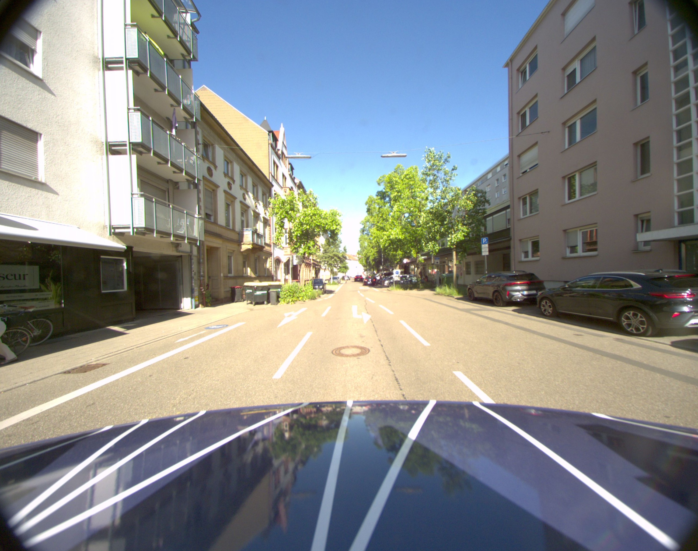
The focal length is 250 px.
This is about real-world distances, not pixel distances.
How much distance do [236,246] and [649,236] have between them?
2019cm

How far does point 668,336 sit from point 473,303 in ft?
25.5

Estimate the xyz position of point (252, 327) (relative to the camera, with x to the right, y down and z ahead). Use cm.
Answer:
(-350, 174, 873)

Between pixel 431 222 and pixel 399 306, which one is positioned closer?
pixel 399 306

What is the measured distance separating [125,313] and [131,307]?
294mm

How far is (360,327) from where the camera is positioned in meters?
7.92

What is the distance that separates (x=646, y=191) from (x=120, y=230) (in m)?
18.6

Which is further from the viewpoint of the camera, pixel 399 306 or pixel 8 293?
pixel 399 306

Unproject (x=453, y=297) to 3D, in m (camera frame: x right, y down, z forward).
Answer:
(6.92, 1.29, 16.51)

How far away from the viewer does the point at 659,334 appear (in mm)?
5363

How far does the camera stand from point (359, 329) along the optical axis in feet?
24.7

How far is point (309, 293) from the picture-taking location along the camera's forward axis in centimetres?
1763

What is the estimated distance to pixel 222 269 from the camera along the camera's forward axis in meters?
15.4

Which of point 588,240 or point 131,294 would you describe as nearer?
point 131,294

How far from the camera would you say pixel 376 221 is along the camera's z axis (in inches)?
1546

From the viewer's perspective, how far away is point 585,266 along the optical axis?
1151cm

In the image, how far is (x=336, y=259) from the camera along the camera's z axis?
40.5 metres

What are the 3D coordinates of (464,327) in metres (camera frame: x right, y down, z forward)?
(3.55, 1.53, 7.64)

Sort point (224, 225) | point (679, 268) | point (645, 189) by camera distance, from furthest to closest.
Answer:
point (224, 225), point (645, 189), point (679, 268)

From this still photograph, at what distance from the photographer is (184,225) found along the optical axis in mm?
10086

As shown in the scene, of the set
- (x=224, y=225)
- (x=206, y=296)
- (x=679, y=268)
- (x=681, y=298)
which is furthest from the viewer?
(x=224, y=225)

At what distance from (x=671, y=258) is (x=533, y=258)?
271 inches

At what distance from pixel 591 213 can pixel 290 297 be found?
53.3 feet
